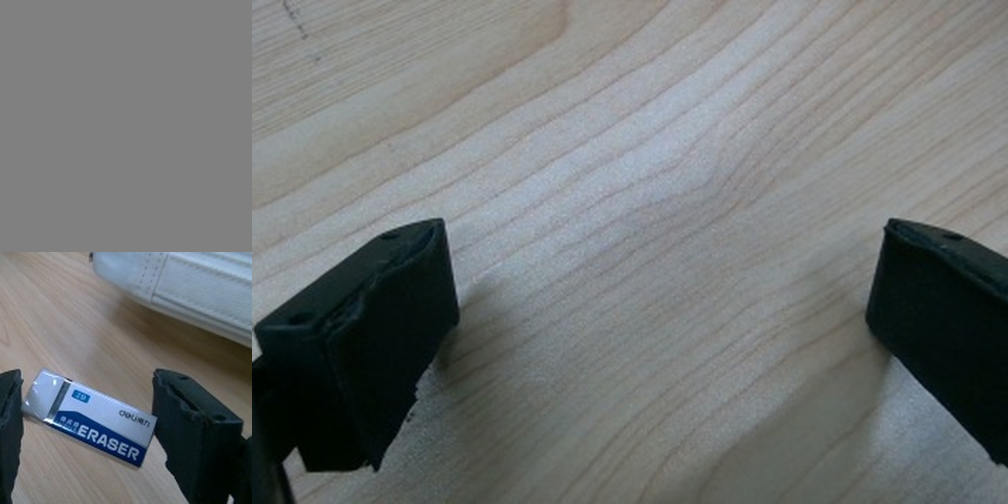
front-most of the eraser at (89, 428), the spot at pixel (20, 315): eraser at (89, 428)
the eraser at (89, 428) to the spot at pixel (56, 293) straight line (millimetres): 173
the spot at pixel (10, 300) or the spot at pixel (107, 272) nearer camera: spot at pixel (107, 272)
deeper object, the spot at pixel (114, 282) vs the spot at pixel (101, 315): spot at pixel (101, 315)
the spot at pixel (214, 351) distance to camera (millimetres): 223
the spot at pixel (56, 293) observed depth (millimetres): 241
